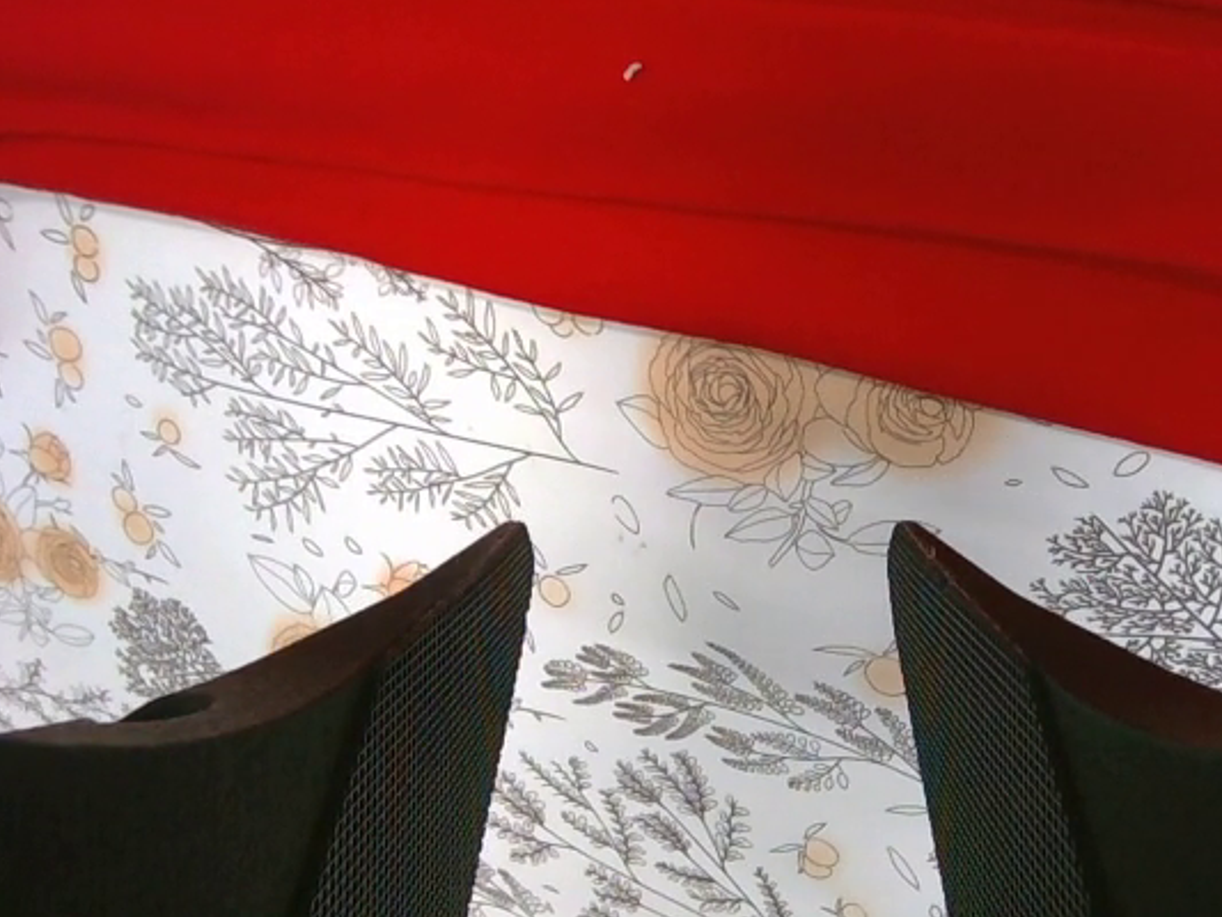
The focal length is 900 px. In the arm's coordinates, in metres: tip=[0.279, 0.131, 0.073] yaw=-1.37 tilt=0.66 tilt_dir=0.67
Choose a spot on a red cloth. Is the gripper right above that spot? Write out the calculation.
Red cloth: at (1074, 147)
Spot straight below the gripper: (798, 440)
Gap right in the picture: about 0.052 m
Gap up in the picture: about 0.063 m
Picture right, in the arm's axes = (cos(yaw), sin(yaw)) = (cos(-1.37), sin(-1.37)) = (0.199, -0.980)
Picture up, in the arm's axes = (-sin(yaw), cos(yaw)) = (0.980, 0.199)
Move = gap right * picture right + gap up * picture up = 0.052 * (0.199, -0.980) + 0.063 * (0.980, 0.199) = (0.072, -0.038) m
New position = tip + move = (0.279, 0.131) + (0.072, -0.038) = (0.351, 0.093) m
Distance to move = sqrt(0.072^2 + (-0.038)^2) = 0.081 m
Lined up (within 0.02 m)? 0.081 >= 0.02, so no
